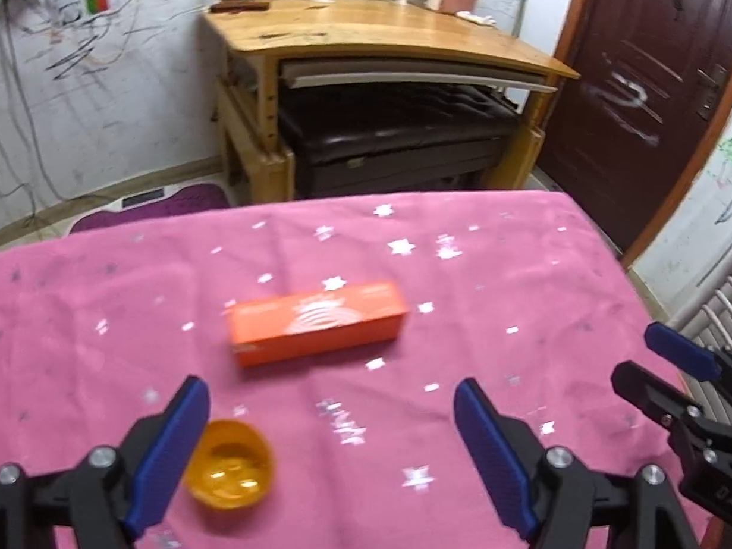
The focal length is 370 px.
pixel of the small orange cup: column 231, row 464
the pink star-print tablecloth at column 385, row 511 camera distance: 0.149 m.
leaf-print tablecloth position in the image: Not in view.
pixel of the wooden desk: column 385, row 35
